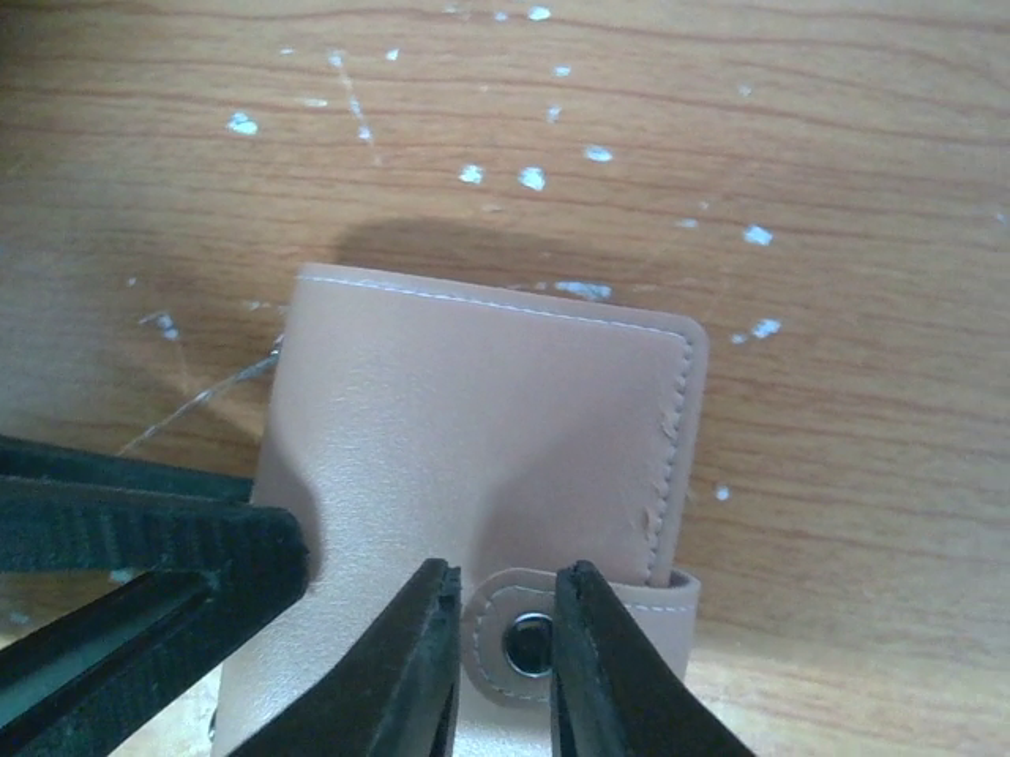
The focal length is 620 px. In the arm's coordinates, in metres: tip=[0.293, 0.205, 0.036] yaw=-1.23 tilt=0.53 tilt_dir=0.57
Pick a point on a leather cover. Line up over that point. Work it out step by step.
Leather cover: at (499, 432)
Spot straight below the gripper: (517, 578)
Error right in the image ~ -0.003 m
Error up in the image ~ 0.023 m
Image right, in the arm's axes = (cos(yaw), sin(yaw)) = (cos(-1.23), sin(-1.23)) = (0.334, -0.942)
Image up, in the arm's axes = (-sin(yaw), cos(yaw)) = (0.942, 0.334)
Move = error right * image right + error up * image up = -0.003 * (0.334, -0.942) + 0.023 * (0.942, 0.334) = (0.021, 0.011) m
New position = tip + move = (0.293, 0.205) + (0.021, 0.011) = (0.314, 0.216) m
Length of the move = sqrt(0.021**2 + 0.011**2) = 0.024 m
Lined up already (within 0.02 m)? 0.024 >= 0.02, so no
